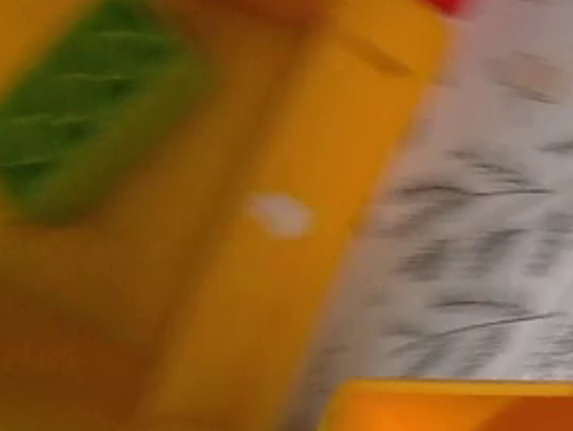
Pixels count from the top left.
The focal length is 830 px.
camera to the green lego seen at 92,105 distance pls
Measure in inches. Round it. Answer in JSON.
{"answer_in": 9}
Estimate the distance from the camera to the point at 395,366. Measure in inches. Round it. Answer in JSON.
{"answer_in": 8}
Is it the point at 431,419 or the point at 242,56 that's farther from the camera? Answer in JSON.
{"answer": "point at 242,56"}
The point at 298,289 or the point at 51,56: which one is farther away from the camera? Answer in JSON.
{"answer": "point at 51,56"}
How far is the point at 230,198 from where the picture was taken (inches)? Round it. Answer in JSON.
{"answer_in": 9}
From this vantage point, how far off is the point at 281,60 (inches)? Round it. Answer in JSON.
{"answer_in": 9}
